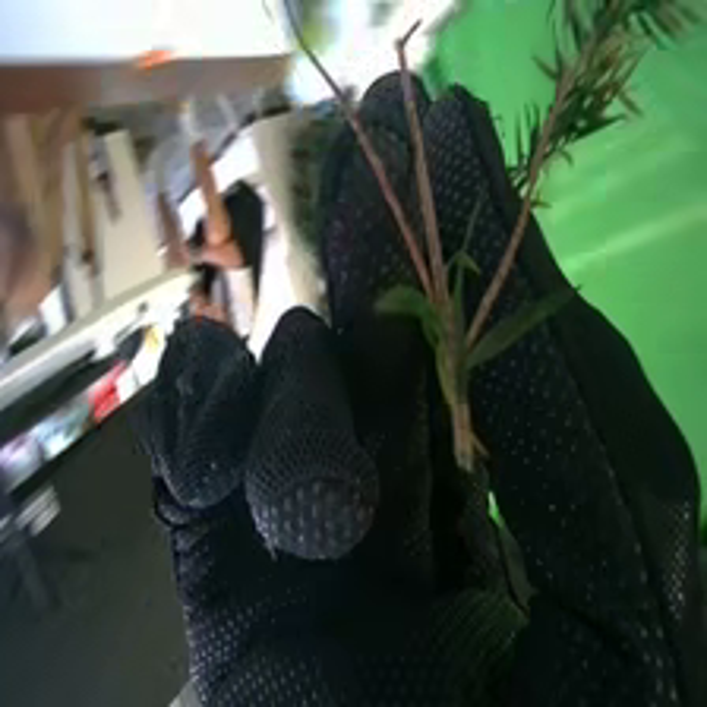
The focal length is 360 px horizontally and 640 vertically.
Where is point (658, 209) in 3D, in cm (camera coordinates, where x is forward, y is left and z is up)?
(103.8, -88.5, 23.4)

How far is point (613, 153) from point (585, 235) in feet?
0.504

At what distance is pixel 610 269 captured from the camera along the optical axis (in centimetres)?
113.0

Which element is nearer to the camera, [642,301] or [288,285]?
[642,301]

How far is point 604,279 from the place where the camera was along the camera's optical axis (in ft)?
3.759

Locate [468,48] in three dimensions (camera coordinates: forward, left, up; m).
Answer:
(1.207, -0.381, 0.579)

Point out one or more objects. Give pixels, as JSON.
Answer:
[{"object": "sprig", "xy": [452, 339]}]

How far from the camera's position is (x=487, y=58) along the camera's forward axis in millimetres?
1185

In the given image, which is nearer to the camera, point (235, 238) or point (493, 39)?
point (493, 39)

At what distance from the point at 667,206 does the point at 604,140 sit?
0.658 feet

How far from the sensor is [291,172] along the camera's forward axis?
3035 mm

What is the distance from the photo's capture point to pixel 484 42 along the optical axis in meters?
1.180

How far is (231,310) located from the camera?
7.404 ft

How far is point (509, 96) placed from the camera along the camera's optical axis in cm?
117.8

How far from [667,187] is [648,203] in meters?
0.046

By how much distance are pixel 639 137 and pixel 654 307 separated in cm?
29.9

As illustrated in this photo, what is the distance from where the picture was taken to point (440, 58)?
125.7 cm
